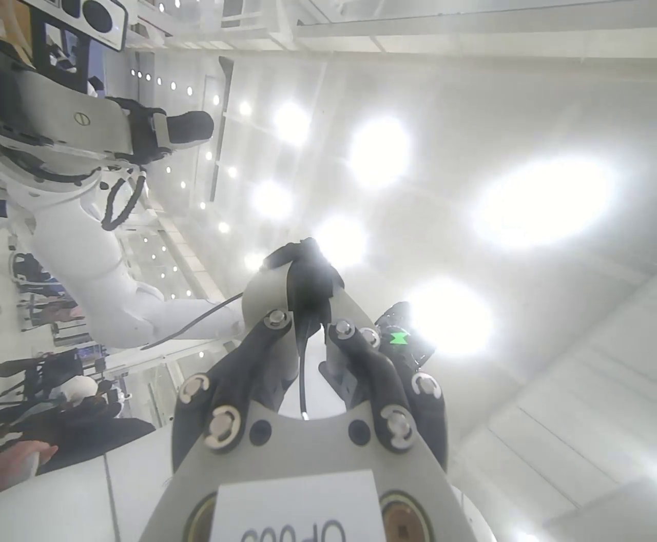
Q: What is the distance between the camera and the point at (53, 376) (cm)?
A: ~272 cm
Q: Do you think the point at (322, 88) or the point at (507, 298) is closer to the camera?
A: the point at (507, 298)
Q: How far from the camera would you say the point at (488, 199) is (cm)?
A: ~323 cm
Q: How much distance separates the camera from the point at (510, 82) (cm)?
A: ~298 cm
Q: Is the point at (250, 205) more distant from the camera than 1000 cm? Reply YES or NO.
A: NO
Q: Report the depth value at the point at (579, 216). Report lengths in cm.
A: ~290 cm
